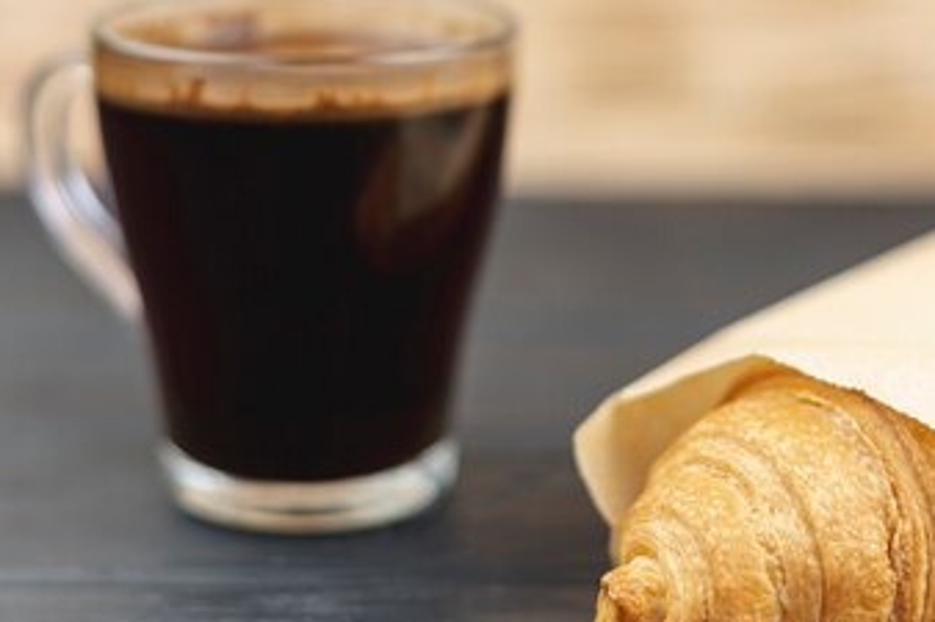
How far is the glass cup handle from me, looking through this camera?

Approx. 0.76 meters

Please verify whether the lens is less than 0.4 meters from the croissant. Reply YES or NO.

NO

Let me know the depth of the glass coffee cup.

Approx. 0.69 meters

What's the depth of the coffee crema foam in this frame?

Approx. 0.68 meters

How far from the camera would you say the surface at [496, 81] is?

Approx. 0.71 meters

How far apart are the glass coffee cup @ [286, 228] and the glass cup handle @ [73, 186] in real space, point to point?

Approx. 0.09 meters

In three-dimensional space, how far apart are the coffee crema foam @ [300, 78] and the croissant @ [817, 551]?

Approx. 0.14 meters

